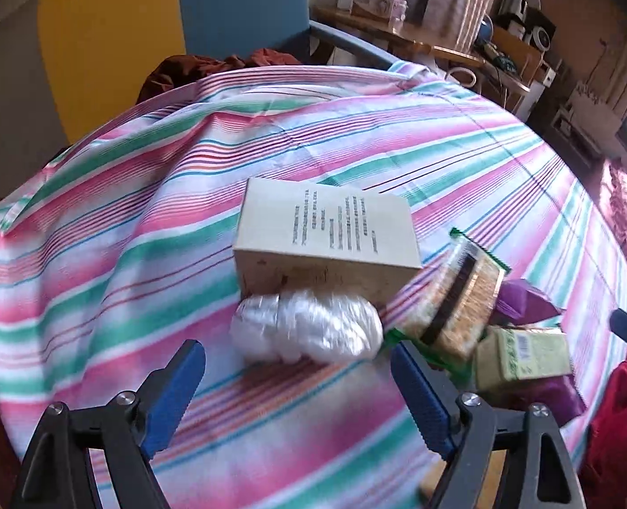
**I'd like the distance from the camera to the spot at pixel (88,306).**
137 mm

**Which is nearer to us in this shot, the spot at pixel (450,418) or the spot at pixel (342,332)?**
The spot at pixel (450,418)

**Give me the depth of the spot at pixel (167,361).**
132 mm

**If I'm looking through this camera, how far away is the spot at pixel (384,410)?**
136 mm

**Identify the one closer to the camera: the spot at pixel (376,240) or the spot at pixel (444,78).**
The spot at pixel (376,240)

